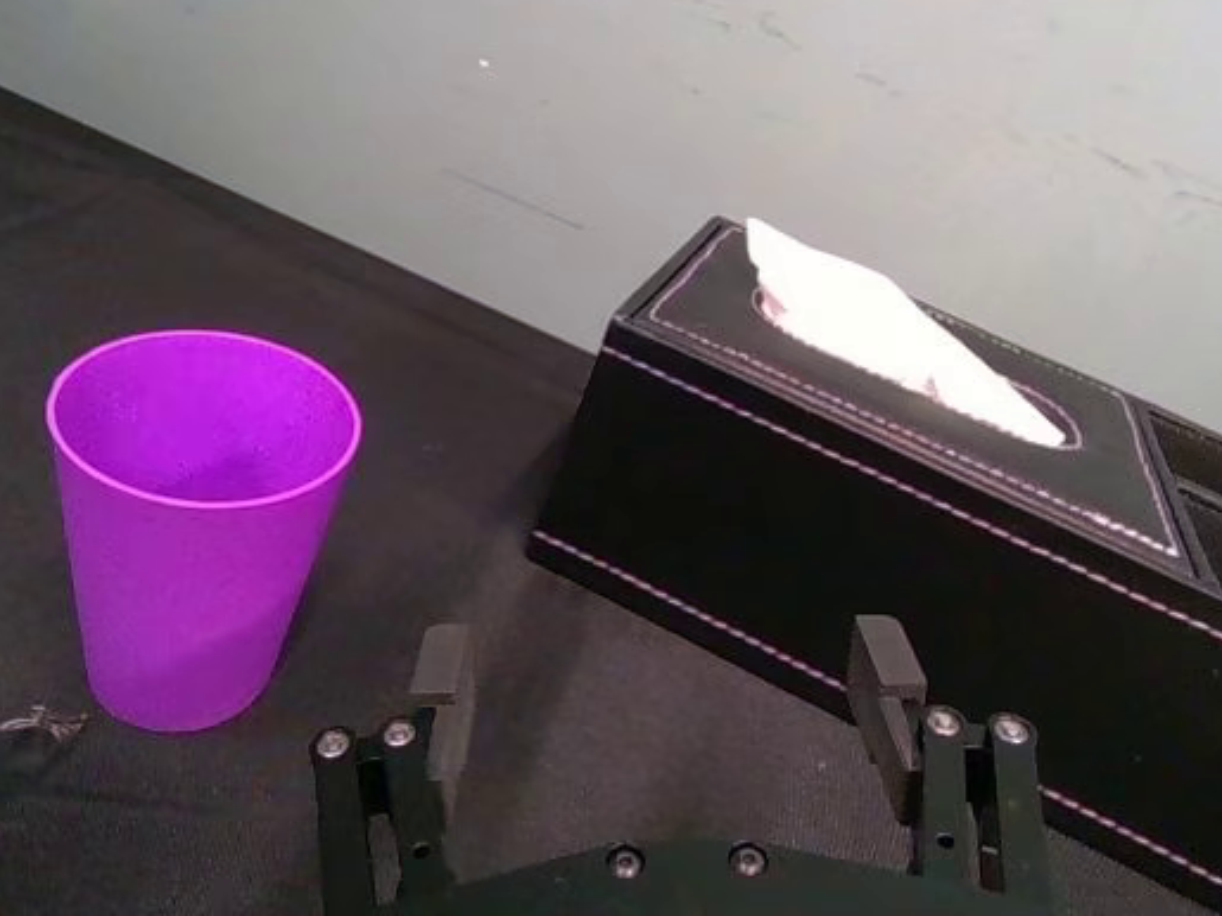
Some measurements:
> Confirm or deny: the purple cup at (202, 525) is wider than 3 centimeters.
yes
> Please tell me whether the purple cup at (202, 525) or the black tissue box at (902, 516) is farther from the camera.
the black tissue box
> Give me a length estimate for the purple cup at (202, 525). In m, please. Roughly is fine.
0.09 meters
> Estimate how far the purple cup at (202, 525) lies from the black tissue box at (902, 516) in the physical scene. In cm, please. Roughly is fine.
18 centimeters
